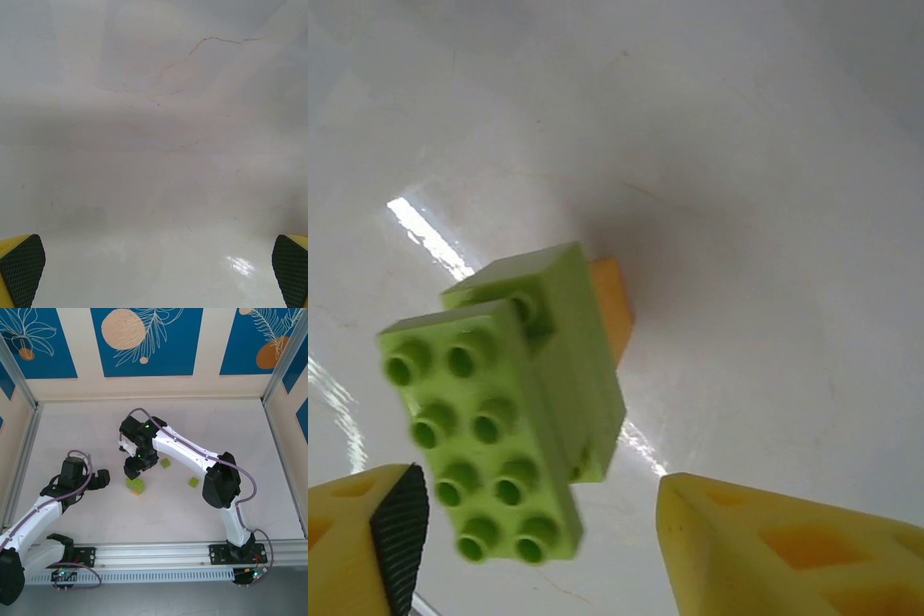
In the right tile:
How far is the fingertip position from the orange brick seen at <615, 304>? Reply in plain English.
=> From the end effector fingertips to the orange brick seen at <615, 304> it is 10.5cm.
